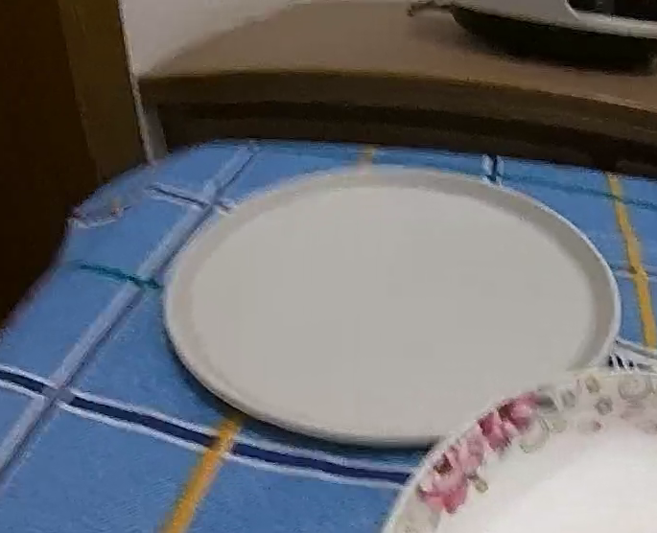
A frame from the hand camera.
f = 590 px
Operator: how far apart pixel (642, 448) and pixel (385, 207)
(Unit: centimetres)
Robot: 19.5 centimetres
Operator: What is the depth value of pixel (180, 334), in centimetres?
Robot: 23.5 centimetres
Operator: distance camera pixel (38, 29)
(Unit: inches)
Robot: 14.7 inches
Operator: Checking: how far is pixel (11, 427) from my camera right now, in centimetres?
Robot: 20.6 centimetres
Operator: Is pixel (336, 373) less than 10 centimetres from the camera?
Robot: No
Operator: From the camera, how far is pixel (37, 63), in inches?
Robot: 15.3 inches
